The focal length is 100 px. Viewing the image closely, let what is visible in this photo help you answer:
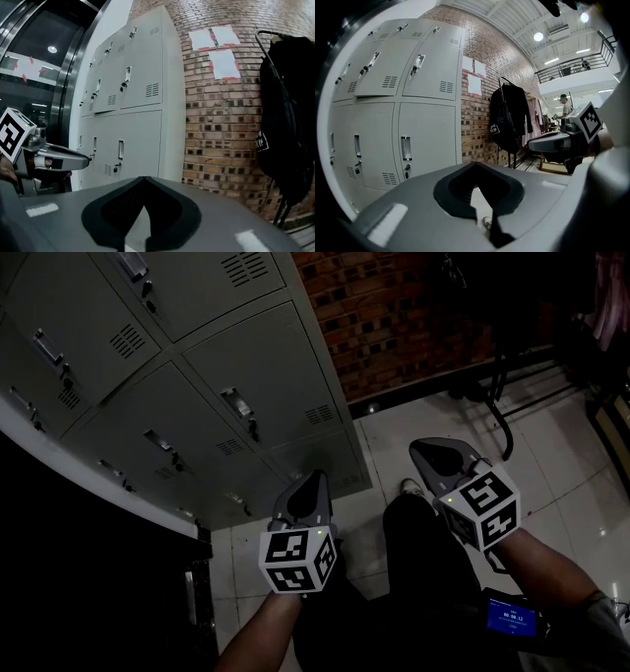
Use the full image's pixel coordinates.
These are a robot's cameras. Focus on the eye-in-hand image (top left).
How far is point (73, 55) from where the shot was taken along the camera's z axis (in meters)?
0.777

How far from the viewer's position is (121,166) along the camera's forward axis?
1.587 feet

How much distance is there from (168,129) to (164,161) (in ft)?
0.436

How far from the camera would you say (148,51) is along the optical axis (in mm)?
487

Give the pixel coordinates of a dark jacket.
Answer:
(294, 128)

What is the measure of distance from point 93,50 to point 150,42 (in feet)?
3.010

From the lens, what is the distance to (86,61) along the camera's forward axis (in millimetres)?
830

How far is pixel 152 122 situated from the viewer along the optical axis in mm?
429

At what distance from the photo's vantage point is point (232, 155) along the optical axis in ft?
1.938

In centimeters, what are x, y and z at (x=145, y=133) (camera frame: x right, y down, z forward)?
(-5.4, 3.5, 43.8)

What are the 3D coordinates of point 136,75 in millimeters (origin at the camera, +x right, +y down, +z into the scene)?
(-108, -281, 502)

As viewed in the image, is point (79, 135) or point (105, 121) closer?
point (105, 121)

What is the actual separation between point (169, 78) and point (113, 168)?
573 millimetres

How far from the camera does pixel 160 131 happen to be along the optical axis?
0.406m

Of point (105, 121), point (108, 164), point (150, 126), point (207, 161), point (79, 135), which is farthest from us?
point (79, 135)

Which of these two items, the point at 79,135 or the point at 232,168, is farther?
the point at 79,135

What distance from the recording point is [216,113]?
674 millimetres

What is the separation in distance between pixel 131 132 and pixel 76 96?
82.4 centimetres
